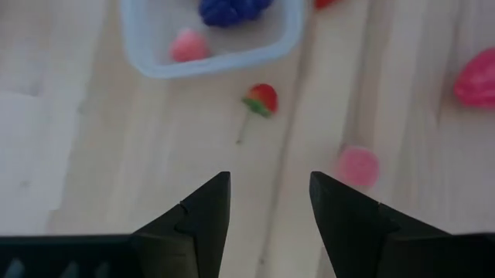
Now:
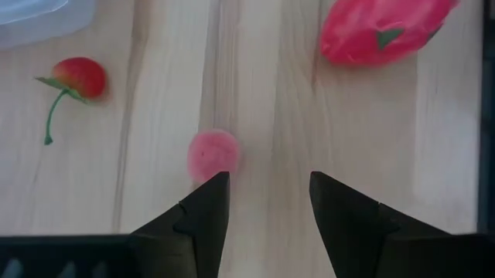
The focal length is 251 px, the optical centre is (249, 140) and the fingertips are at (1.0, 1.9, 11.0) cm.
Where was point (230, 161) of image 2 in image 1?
[377, 172]
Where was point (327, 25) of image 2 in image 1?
[463, 76]
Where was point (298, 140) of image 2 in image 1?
[420, 161]
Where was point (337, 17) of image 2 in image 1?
[475, 70]
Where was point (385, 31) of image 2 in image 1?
out of view
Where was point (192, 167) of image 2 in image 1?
[342, 174]
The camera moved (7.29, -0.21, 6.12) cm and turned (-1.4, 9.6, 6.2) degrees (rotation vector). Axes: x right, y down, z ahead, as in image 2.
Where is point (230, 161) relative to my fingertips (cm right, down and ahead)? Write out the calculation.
Same point in image 1: (377, 172)
Lens distortion: small
Corrected for the turn = (377, 172) rotated by (1.4, -9.6, -6.2) degrees = (330, 153)
Parallax in x = 330 − 230 = 100 px
Pixels from centre = 330 − 249 = 81 px
Depth = (focal length × move right − pixels from centre × move ahead) / parallax = (251 × 7.29 − 81 × 6.12) / 100 = (1829.79 − 495.72) / 100 = 1334.07 / 100 = 13.3 cm
Right of the camera = (x − centre x) × depth / focal length = (230 − 249) × 13.3 / 251 = -1.0 cm
Down from the camera = (y − centre y) × depth / focal length = (161 − 140) × 13.3 / 251 = 1.1 cm
Offset = (right, down, depth) − fingertips = (-1.0, 1.1, 13.3) − (1.0, 1.9, 11.0) = (-2.0, -0.8, 2.3) cm
Between the fingers? no
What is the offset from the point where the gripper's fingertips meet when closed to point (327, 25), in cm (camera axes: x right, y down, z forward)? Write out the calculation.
Same point in image 1: (463, 76)
Lens distortion: small
Corrected for the turn = (463, 76) rotated by (1.4, -9.6, -6.2) degrees = (393, 59)
Parallax in x = 393 − 327 = 66 px
Pixels from centre = 393 − 249 = 144 px
Depth = (focal length × move right − pixels from centre × move ahead) / parallax = (251 × 7.29 − 144 × 6.12) / 66 = (1829.79 − 881.28) / 66 = 948.51 / 66 = 14.4 cm
Right of the camera = (x − centre x) × depth / focal length = (327 − 249) × 14.4 / 251 = 4.5 cm
Down from the camera = (y − centre y) × depth / focal length = (25 − 140) × 14.4 / 251 = -6.6 cm
Offset = (right, down, depth) − fingertips = (4.5, -6.6, 14.4) − (1.0, 1.9, 11.0) = (3.5, -8.5, 3.4) cm
Between the fingers? no
